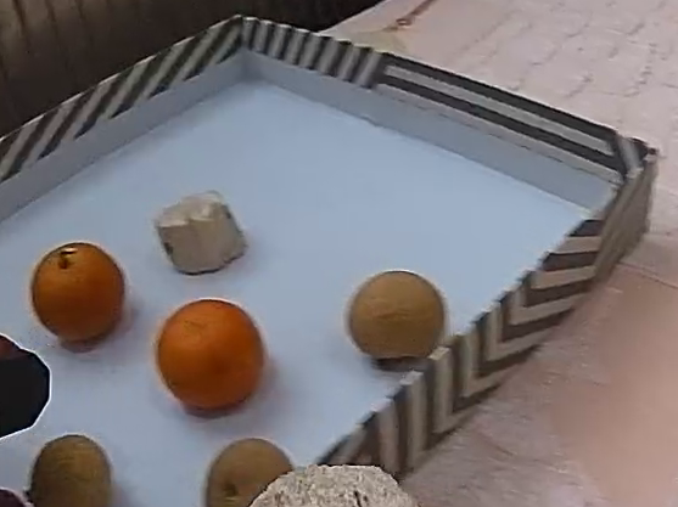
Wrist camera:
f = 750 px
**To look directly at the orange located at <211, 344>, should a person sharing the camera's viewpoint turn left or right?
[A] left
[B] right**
A

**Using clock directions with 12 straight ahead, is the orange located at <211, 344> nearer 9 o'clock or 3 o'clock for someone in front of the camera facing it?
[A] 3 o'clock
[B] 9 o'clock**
A

